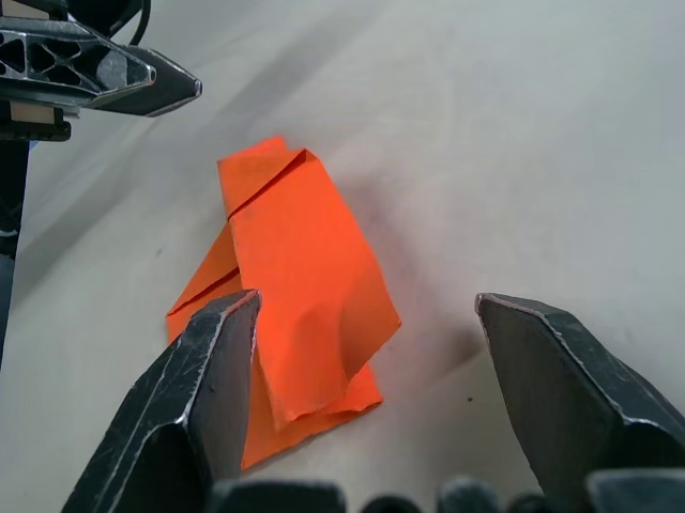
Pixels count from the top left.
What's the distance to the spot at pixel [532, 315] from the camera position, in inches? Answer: 3.2
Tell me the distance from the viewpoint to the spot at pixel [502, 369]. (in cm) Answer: 9.4
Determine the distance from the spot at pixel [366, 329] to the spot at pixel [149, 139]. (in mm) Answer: 249
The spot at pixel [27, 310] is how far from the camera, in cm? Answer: 25.3
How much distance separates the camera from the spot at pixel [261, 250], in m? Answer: 0.131
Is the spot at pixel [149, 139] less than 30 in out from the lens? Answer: Yes
